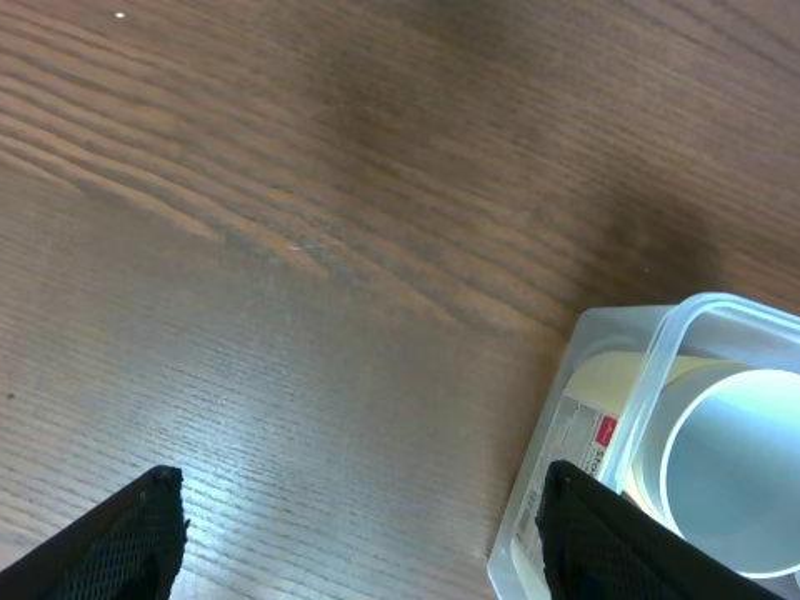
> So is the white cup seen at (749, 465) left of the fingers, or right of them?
Right.
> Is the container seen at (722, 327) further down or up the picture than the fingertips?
Up.
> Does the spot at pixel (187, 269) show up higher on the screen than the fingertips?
Yes.
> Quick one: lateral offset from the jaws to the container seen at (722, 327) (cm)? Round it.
15 cm to the right.
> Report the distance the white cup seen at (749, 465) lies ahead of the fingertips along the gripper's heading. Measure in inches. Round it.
4 in.
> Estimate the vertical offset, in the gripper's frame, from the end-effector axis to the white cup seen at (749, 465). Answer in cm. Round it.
9 cm down.
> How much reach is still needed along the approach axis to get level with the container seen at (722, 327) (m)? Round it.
0.12 m.
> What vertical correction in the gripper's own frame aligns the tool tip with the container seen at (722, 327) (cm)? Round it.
3 cm down.
